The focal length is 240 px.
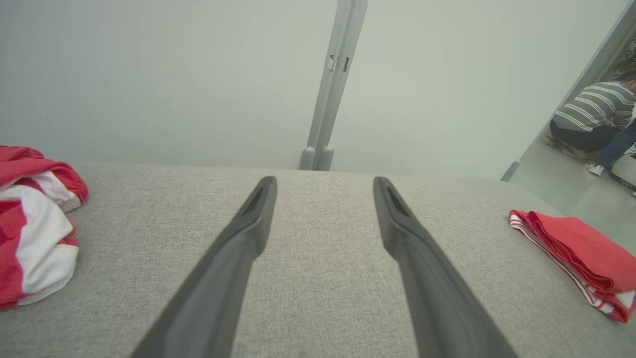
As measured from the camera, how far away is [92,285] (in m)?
0.17

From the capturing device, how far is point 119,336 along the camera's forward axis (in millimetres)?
152

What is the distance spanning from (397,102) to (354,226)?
0.51 m

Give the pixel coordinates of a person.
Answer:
(591, 119)

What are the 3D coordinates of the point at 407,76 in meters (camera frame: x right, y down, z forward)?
(0.236, -0.256, 0.641)

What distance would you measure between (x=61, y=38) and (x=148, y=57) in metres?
0.14

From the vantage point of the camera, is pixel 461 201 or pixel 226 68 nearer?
pixel 461 201

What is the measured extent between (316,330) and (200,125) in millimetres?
513

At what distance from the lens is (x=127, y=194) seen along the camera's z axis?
0.830 ft

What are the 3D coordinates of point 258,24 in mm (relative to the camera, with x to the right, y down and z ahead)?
(-119, -291, 469)

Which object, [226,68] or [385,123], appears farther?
[385,123]

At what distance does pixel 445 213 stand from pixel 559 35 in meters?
0.81

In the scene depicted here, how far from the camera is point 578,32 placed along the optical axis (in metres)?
0.71

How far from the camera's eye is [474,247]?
31.5 centimetres

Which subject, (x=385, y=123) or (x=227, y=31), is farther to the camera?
(x=385, y=123)

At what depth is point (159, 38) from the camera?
16.96 inches

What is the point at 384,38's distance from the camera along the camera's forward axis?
56.7 cm

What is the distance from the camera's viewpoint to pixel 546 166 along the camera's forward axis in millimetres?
1804
